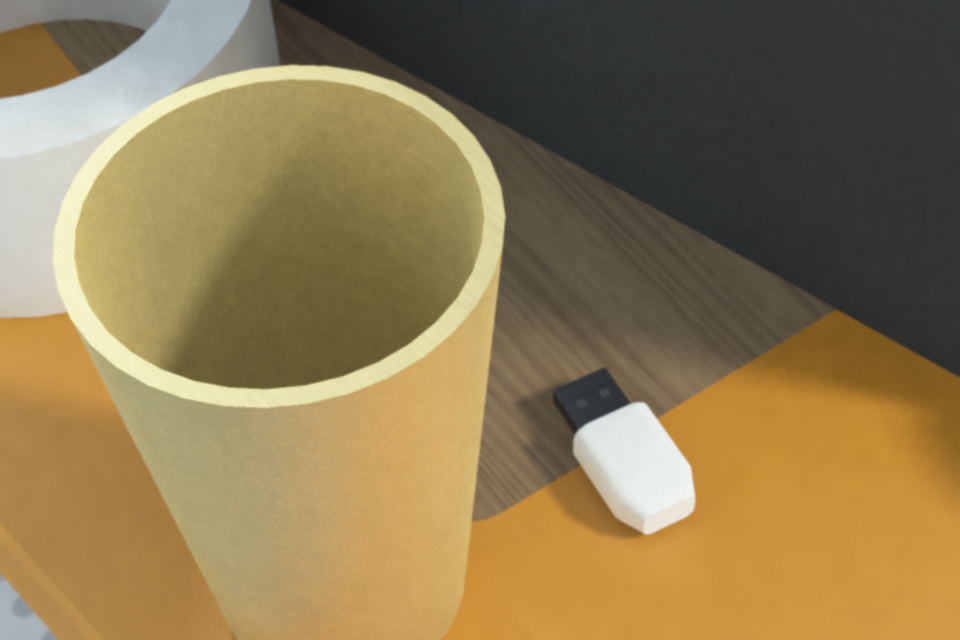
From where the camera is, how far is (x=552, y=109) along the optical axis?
0.404 m

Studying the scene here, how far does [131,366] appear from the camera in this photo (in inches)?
9.95

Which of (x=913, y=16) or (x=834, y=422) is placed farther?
(x=834, y=422)

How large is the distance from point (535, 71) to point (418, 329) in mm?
101

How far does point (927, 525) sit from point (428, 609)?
99 mm

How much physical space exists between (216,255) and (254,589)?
56 millimetres

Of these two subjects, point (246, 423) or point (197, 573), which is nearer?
point (246, 423)

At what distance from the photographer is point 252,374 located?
329 mm

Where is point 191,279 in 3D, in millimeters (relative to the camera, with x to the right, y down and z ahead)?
(-48, -7, 306)

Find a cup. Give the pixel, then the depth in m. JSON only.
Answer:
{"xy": [296, 289], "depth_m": 0.319}

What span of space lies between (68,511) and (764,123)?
0.156 metres

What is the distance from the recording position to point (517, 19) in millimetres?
391

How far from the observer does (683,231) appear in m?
0.398

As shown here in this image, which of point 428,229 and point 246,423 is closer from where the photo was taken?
point 246,423

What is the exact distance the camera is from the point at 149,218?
0.291 metres

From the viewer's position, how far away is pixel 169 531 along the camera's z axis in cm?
35.6

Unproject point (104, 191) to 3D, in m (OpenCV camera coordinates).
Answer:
(-0.057, -0.019, 0.278)

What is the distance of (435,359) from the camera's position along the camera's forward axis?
0.256 meters
